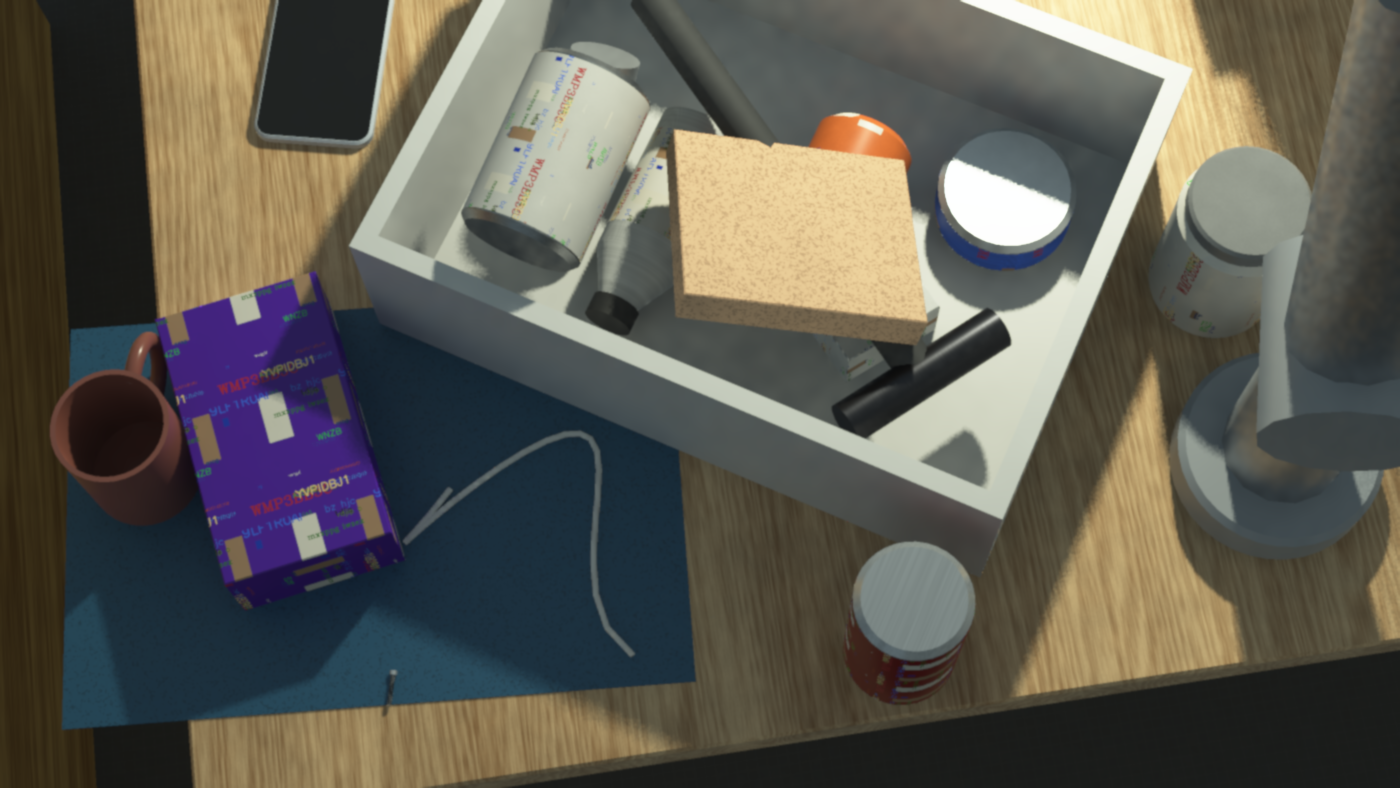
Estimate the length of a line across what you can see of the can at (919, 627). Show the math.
True span: about 6.3 cm
Opposite edges: (850, 604), (963, 642)
Span in the image = sqrt((963 - 850)^2 + (642 - 604)^2) = 119 px
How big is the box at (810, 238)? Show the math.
True span: about 14.6 cm
Opposite edges: (670, 222), (916, 251)
Span in the image = sqrt((916 - 670)^2 + (251 - 222)^2) = 248 px
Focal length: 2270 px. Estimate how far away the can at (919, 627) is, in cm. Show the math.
Distance = focal length * true span / span in the image = 2270 * 6.3 / 119 = 120.2 cm
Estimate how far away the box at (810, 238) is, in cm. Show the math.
Distance = focal length * true span / span in the image = 2270 * 14.6 / 248 = 133.6 cm
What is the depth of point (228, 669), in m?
1.337
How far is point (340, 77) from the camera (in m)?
1.460
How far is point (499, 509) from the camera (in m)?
1.368
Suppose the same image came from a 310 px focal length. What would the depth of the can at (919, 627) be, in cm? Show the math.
Distance = focal length * true span / span in the image = 310 * 6.3 / 119 = 16.4 cm
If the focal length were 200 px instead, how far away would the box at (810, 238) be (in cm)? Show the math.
Distance = focal length * true span / span in the image = 200 * 14.6 / 248 = 11.8 cm
